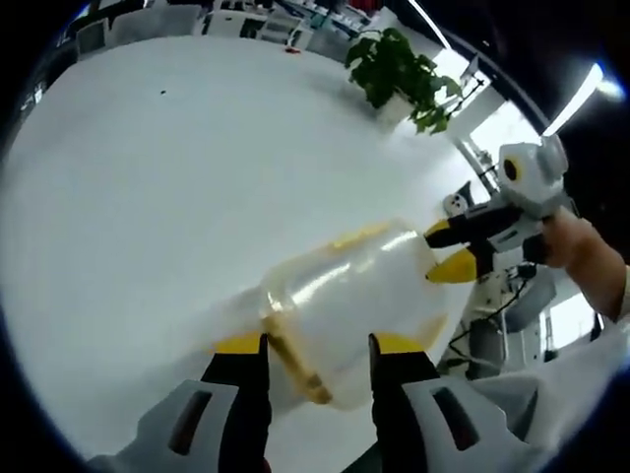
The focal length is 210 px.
Does the surface at (488, 298) appear deeper in the image than the surface at (256, 272)? Reply YES or NO.
YES
Please tell me the depth of the surface at (202, 358) as seen from the camera. No need to be exact. Reply in plain English.
The camera is separated from the surface at (202, 358) by 13 cm.
From where this photo was taken, how far away is the surface at (163, 135)? No need to be exact. Reply in plain English.
The z-distance from the camera to the surface at (163, 135) is 19 cm.
Depth to the surface at (220, 264), please. No need to be exact. Reply in plain English.
The range from the camera to the surface at (220, 264) is 17 cm.
Measure how far the surface at (163, 135) and the surface at (220, 264) are from each other. No need to be exact. Reply in plain English.
The vector from the surface at (163, 135) to the surface at (220, 264) has a length of 20 cm.
Not the pixel distance, the real one: how far is the surface at (256, 272) from the surface at (488, 298)? No need to be exact. Reply in plain English.
Taking depth into account, the surface at (256, 272) and the surface at (488, 298) are 311 cm apart.
Find the depth of the surface at (256, 83). No need to be exact. Reply in plain English.
The surface at (256, 83) is at a depth of 34 cm.
